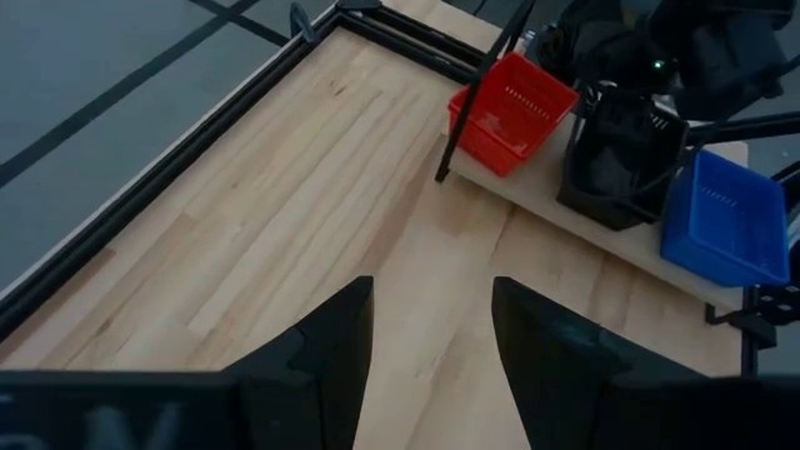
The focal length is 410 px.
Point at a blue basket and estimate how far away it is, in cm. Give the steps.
Pixel: (743, 211)
Endpoints: (725, 159), (725, 285)
Span in the image = 285 − 159 = 126 px
Real span ≈ 16.0 cm
Distance = focal length × real span / span in the image = 410 × 16.0 / 126 = 52.1 cm
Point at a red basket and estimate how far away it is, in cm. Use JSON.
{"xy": [523, 104], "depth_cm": 57.5}
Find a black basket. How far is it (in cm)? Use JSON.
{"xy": [620, 211], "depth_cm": 47.2}
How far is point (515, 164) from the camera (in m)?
0.49
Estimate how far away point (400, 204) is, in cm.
53.2
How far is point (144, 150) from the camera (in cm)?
153.3
